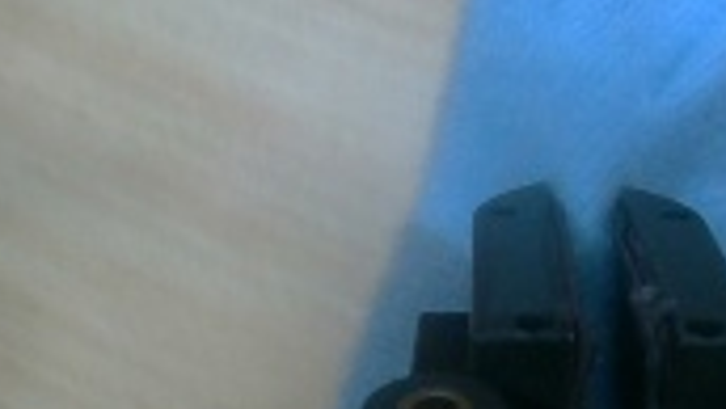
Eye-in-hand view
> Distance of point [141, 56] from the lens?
19.9 centimeters
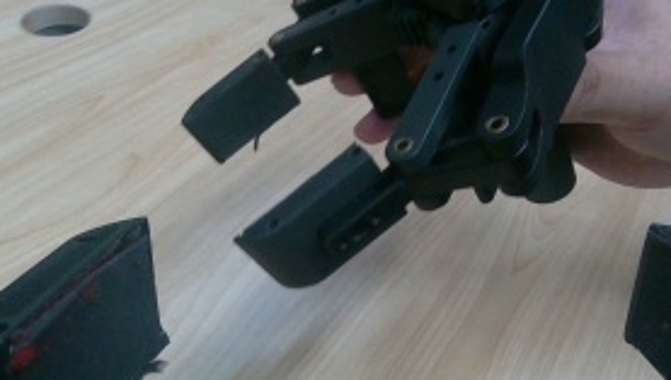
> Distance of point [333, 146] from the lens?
35.2 centimeters
